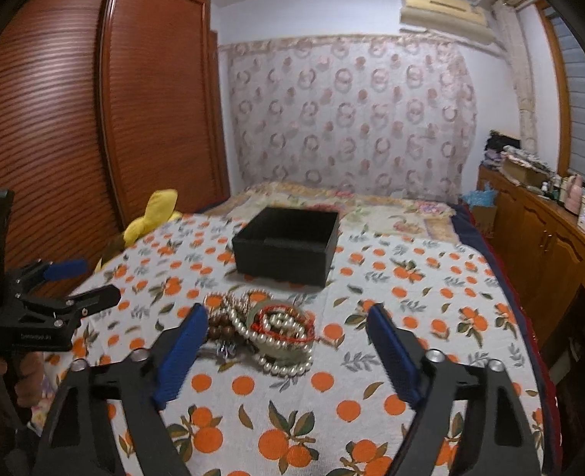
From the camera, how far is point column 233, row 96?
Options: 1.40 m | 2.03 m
2.03 m
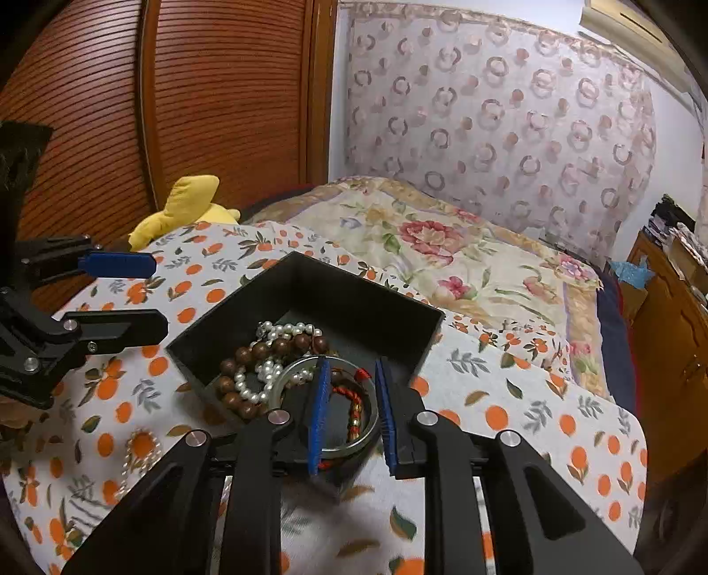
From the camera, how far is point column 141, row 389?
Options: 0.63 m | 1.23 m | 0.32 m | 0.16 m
0.16 m
